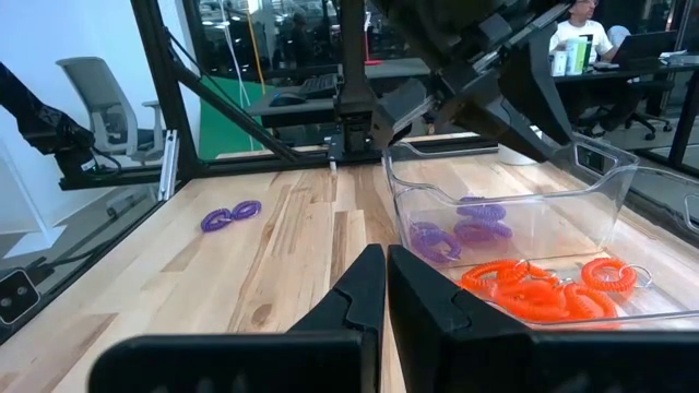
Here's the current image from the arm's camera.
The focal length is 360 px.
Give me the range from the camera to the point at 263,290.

0.38 m

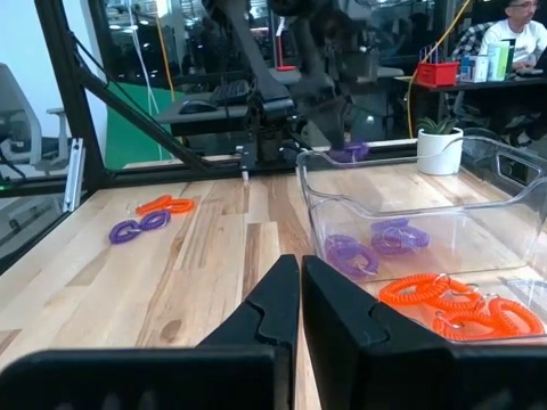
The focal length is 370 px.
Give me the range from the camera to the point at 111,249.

0.51 m

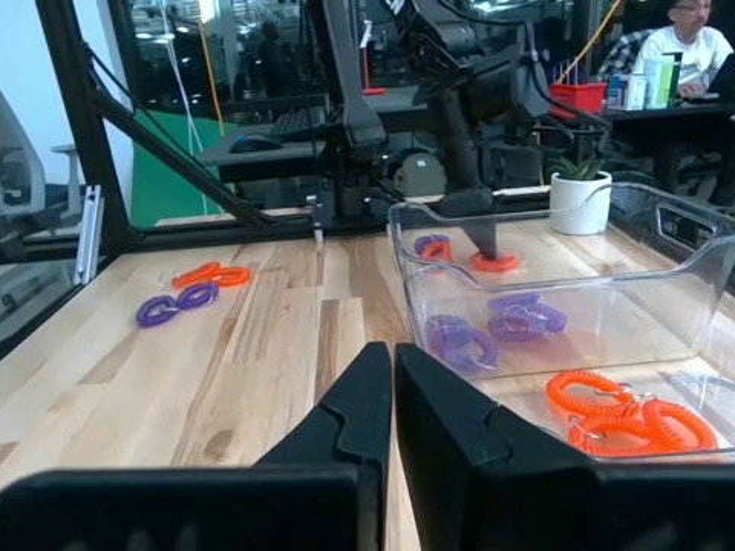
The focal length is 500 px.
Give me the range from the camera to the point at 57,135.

3.09 m

